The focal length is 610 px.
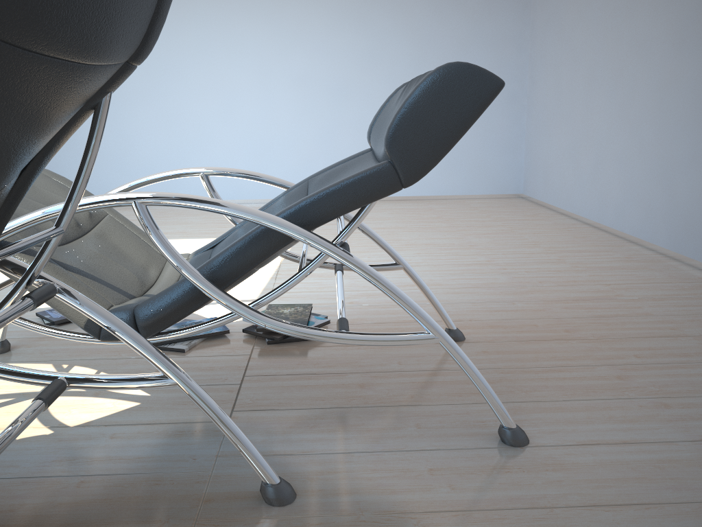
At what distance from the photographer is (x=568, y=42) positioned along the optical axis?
198 inches

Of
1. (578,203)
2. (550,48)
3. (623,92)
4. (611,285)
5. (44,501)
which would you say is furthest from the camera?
(550,48)

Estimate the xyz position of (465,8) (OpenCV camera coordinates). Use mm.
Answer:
(1110, -2476, 5911)

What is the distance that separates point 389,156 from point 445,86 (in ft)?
0.67

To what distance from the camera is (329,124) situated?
20.1 feet

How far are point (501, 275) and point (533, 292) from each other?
34 centimetres

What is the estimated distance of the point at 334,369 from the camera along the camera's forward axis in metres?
2.07

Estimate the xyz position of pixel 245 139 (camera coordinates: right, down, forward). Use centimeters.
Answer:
(-106, -125, 612)

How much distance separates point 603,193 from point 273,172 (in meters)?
3.19

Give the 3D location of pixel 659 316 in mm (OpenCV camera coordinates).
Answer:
(1293, 223, 2551)

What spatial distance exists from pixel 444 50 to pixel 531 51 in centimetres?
85

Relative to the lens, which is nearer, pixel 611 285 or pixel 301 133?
pixel 611 285

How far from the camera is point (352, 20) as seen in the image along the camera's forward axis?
19.4 feet

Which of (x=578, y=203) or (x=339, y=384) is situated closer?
(x=339, y=384)

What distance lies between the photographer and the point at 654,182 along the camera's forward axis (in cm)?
376

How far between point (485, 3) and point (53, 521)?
587 cm

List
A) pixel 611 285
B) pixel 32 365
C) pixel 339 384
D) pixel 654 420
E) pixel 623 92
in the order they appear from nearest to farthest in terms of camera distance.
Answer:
pixel 654 420, pixel 339 384, pixel 32 365, pixel 611 285, pixel 623 92

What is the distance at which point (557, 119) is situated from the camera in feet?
17.5

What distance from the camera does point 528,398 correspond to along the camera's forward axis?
1832 mm

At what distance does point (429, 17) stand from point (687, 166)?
3.31 m

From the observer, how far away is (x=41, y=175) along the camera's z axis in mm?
2012

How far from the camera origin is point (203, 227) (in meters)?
4.89

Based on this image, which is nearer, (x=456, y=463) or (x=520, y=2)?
(x=456, y=463)
